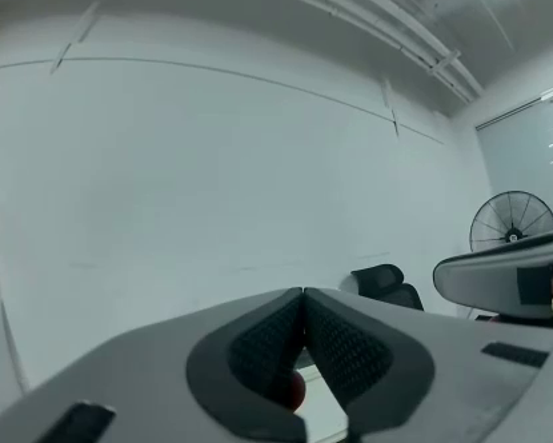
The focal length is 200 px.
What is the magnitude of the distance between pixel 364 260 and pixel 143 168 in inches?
49.94

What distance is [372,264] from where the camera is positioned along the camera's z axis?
116.4cm

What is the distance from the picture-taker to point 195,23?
3.092 feet

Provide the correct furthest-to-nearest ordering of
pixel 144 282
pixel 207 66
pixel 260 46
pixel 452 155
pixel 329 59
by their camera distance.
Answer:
pixel 452 155 → pixel 329 59 → pixel 260 46 → pixel 207 66 → pixel 144 282

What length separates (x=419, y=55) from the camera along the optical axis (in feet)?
3.890

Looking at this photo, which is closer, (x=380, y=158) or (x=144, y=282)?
(x=144, y=282)

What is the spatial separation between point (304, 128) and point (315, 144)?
0.390 ft

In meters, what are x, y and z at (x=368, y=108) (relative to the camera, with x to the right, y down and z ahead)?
(0.725, -0.894, 1.340)

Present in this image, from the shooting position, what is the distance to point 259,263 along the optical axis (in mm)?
953

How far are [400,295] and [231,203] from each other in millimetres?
1049

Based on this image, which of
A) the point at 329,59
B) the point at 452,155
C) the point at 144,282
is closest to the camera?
the point at 144,282

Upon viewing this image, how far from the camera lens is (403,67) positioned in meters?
1.705

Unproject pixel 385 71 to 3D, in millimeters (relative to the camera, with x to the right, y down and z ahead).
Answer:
(1110, -1542, 1541)

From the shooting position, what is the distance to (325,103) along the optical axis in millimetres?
1198

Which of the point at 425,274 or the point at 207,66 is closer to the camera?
the point at 207,66

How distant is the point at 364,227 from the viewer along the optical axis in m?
1.176

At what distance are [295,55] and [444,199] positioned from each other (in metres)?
1.872

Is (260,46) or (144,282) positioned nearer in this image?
(144,282)

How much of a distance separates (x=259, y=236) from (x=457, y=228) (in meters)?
2.014

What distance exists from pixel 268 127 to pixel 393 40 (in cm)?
140.2

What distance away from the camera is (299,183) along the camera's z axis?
1.062 metres

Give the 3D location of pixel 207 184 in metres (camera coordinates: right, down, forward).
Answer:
(-0.323, -0.164, 0.910)

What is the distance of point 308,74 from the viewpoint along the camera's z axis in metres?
1.186
